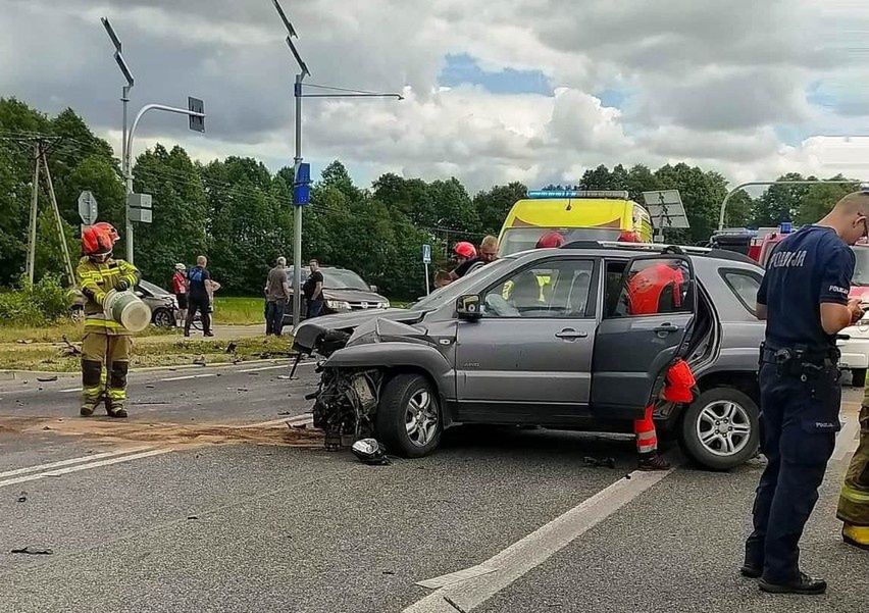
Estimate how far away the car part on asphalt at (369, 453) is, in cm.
712.9
